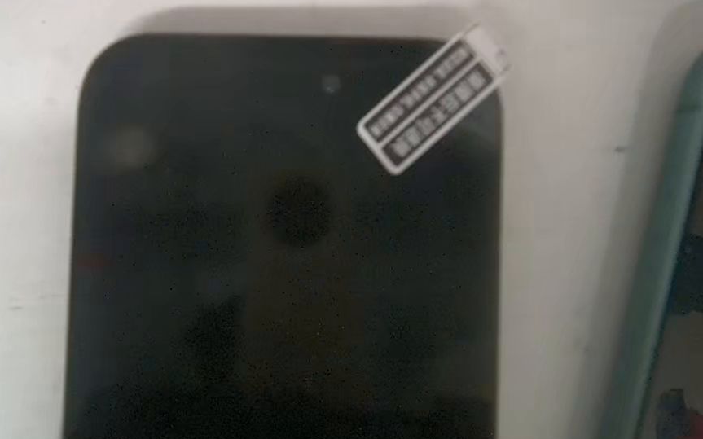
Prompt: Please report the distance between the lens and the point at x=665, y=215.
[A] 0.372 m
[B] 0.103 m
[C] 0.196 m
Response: B

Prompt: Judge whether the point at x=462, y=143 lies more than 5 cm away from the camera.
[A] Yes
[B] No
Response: A

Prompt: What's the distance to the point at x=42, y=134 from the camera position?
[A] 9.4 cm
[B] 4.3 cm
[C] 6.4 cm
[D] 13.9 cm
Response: A

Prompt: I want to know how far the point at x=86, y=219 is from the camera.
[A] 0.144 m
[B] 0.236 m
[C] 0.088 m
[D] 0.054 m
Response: C

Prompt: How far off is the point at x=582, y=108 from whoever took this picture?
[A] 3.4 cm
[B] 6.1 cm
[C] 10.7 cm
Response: C

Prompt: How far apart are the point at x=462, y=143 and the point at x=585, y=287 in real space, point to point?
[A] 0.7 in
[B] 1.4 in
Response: B

